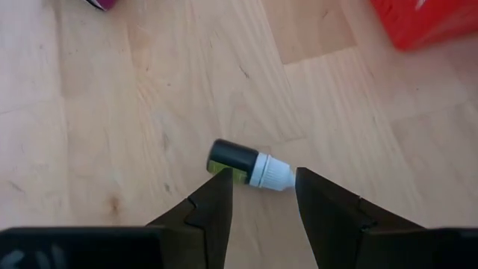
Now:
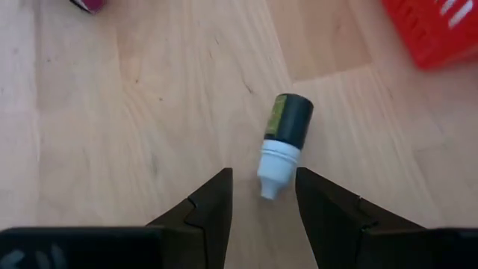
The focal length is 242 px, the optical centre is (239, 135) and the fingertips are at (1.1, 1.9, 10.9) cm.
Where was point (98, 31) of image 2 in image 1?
[111, 26]
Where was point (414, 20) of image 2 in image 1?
[389, 5]
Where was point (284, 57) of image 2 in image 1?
[275, 43]
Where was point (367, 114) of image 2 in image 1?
[350, 91]
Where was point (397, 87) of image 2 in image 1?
[378, 65]
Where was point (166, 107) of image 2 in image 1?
[174, 91]
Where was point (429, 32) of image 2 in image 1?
[401, 15]
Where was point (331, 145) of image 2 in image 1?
[318, 120]
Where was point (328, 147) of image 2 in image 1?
[316, 122]
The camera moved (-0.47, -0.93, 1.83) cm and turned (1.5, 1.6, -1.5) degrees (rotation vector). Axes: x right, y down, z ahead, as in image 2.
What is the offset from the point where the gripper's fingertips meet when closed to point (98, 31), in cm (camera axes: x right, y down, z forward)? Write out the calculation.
Same point in image 1: (111, 26)
Lens distortion: small
With the camera's turn undone = (111, 26) rotated by (-1.5, -1.6, 1.5) degrees = (107, 29)
Shift in x = 107 - 98 = 9 px, too small to triangulate
Depth by eye ≈ 14.7 cm
Right of the camera ≈ -8.7 cm
Down from the camera ≈ -6.5 cm
From the fingertips = (right, down, depth) - fingertips = (-8.7, -6.5, 14.7) - (1.1, 1.9, 10.9) = (-9.8, -8.4, 3.8) cm
Between the fingers? no
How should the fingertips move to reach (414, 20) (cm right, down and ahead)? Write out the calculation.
Same point in image 1: (389, 5)
Lens distortion: small
With the camera's turn undone = (389, 5) rotated by (-1.5, -1.6, 1.5) degrees = (381, 19)
Shift in x = 381 - 414 = -33 px
Pixels from centre = 381 - 239 = 142 px
Depth = (focal length × move right - pixels from centre × move ahead) / shift = (242 × (-0.47) - 142 × 1.83) / (-33) = (-113.74 - 259.86) / (-33) = -373.6 / (-33) = 11.3 cm
Right of the camera ≈ 8.3 cm
Down from the camera ≈ -5.5 cm
From the fingertips = (right, down, depth) - fingertips = (8.3, -5.5, 11.3) - (1.1, 1.9, 10.9) = (7.2, -7.4, 0.4) cm
Between the fingers? no
